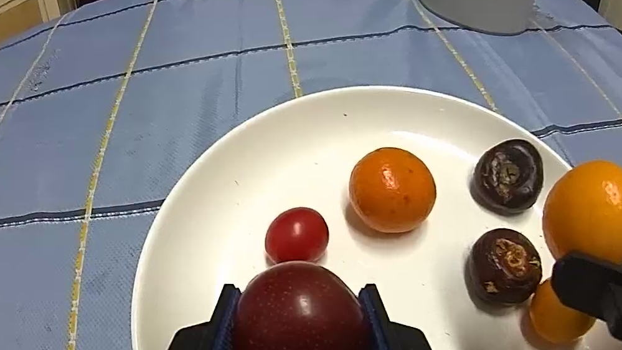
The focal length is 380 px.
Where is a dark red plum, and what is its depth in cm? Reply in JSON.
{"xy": [301, 331], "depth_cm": 9.0}
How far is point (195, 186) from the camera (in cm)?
19.6
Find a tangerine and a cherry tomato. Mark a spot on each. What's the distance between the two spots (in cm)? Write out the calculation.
Tangerine: pixel (392, 189), depth ≈ 17.8 cm
Cherry tomato: pixel (296, 234), depth ≈ 17.7 cm
Difference in the image plane ≈ 5.0 cm
Depth difference = 17.8 - 17.7 = 0.1 cm
Total distance = √(difference in the image plane² + depth difference²) = √(5.0² + 0.1²) = 5.0 cm
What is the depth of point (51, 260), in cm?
21.3
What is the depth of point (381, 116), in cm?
23.6
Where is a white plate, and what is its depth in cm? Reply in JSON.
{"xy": [279, 141], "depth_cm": 22.5}
